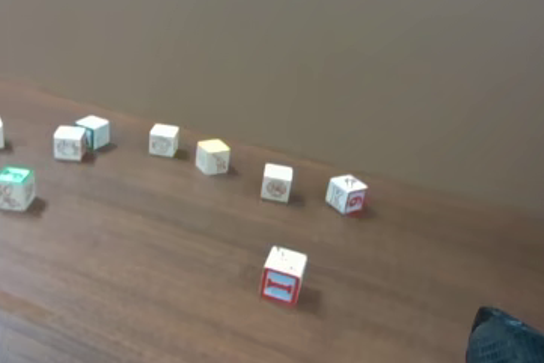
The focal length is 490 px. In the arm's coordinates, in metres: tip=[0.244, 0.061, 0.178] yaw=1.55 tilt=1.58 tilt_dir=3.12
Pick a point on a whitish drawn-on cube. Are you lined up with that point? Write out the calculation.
Whitish drawn-on cube: pixel (284, 273)
Spot straight below the gripper: below the picture
Error right in the picture ~ 0.060 m
Error up in the picture ~ 0.232 m
Picture right, in the arm's axes = (cos(yaw), sin(yaw)) = (cos(1.55), sin(1.55)) = (0.021, 1.000)
Picture up, in the arm's axes = (-sin(yaw), cos(yaw)) = (-1.000, 0.021)
Move = error right * picture right + error up * picture up = 0.060 * (0.021, 1.000) + 0.232 * (-1.000, 0.021) = (-0.231, 0.065) m
Target = tip + move = (0.244, 0.061) + (-0.231, 0.065) = (0.013, 0.126) m
Distance to move = sqrt((-0.231)**2 + 0.065**2) = 0.240 m
Lined up (within 0.02 m)? 0.240 >= 0.02, so no
